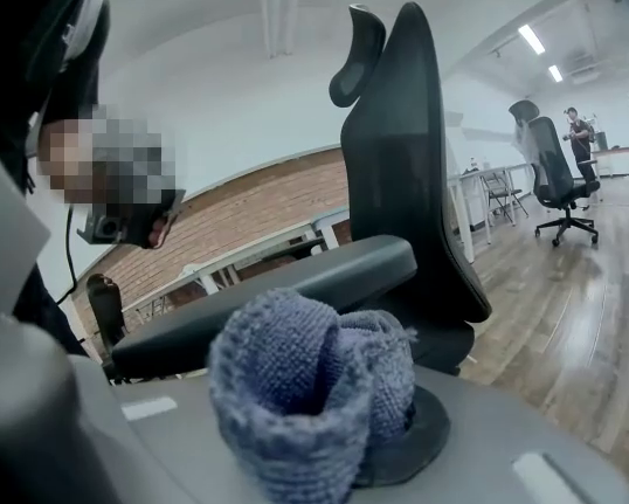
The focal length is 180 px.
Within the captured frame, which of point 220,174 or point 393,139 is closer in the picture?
point 393,139

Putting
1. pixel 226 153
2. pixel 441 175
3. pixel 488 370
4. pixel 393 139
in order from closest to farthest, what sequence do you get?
1. pixel 441 175
2. pixel 393 139
3. pixel 488 370
4. pixel 226 153

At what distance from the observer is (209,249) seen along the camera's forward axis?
163.1cm

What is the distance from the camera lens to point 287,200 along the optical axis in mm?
1703

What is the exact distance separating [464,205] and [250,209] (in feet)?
6.14

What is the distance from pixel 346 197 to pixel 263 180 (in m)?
0.83

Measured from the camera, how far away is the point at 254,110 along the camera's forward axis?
4.897 feet

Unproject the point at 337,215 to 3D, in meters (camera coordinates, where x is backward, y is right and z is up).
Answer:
(-0.956, 0.122, 0.200)

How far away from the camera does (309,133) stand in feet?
5.16

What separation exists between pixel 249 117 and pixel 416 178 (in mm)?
1897

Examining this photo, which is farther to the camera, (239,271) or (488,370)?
(239,271)

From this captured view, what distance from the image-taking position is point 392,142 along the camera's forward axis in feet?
1.01

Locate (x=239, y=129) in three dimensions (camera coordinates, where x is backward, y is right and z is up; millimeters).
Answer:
(-1492, -740, 1171)

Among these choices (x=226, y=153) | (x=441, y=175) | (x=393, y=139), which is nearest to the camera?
(x=441, y=175)

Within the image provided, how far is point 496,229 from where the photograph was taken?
1.55 meters

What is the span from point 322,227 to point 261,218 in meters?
0.93

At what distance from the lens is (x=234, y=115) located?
1.47 m

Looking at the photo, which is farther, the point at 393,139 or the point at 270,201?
the point at 270,201

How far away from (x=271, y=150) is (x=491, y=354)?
2.07 meters

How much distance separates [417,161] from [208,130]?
199.8 centimetres

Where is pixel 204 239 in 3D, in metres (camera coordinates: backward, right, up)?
(-1.620, -1.077, 0.137)

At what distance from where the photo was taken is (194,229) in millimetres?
1605

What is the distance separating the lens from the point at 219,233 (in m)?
1.64
